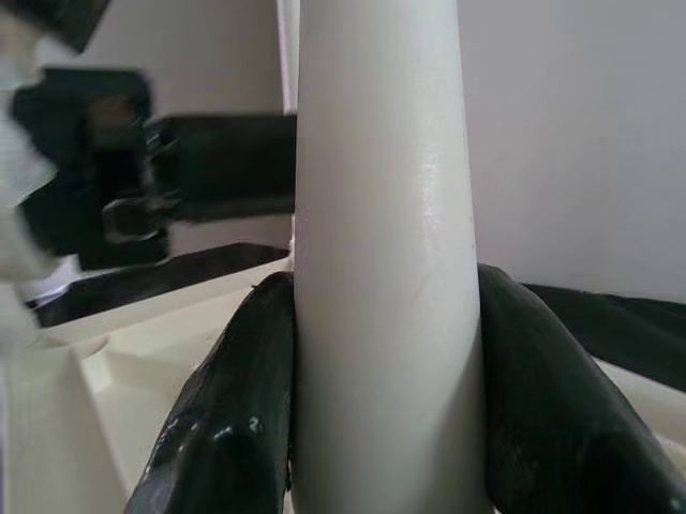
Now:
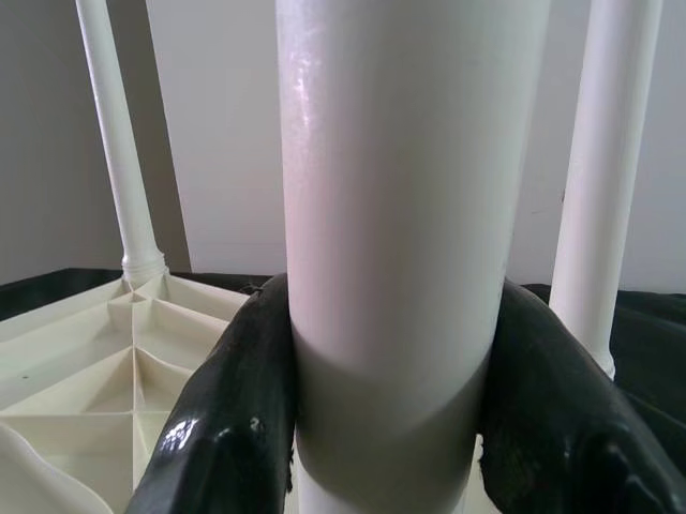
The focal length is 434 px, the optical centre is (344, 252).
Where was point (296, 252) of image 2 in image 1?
moved
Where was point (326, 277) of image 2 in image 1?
moved
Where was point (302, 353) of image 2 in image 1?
on the gripper
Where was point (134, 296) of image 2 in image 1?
hidden
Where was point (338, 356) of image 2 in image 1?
moved
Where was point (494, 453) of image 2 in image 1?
on the gripper
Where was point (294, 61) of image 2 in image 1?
moved
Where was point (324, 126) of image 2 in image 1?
moved
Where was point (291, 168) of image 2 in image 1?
moved
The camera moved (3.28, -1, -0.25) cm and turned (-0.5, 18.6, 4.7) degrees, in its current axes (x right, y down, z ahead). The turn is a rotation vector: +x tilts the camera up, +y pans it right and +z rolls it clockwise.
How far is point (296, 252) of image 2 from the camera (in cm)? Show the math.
Same point in image 1: it moved, so can't triangulate
Estimated depth: about 6.7 cm
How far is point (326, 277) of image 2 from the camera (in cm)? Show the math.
Same point in image 1: it moved, so can't triangulate
Estimated depth: about 6.3 cm
